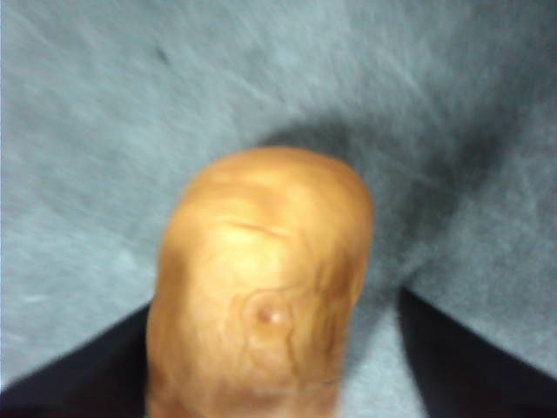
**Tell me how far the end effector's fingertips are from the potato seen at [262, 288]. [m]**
Close to 0.050 m.

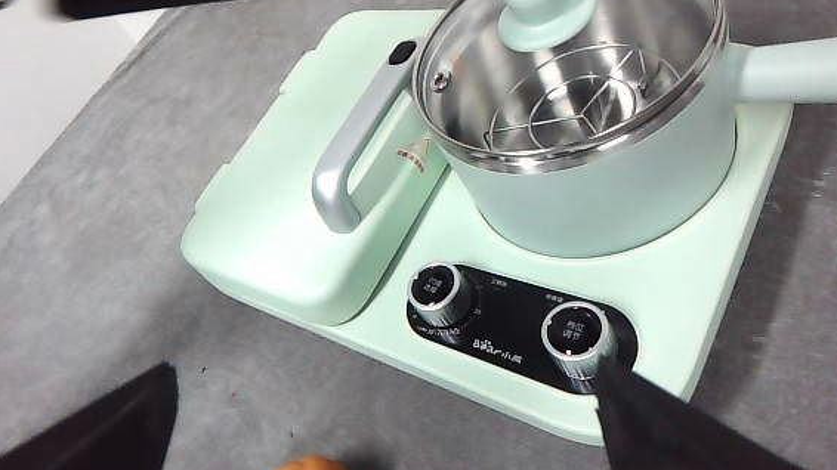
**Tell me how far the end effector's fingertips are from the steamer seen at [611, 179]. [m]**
Close to 0.223 m.

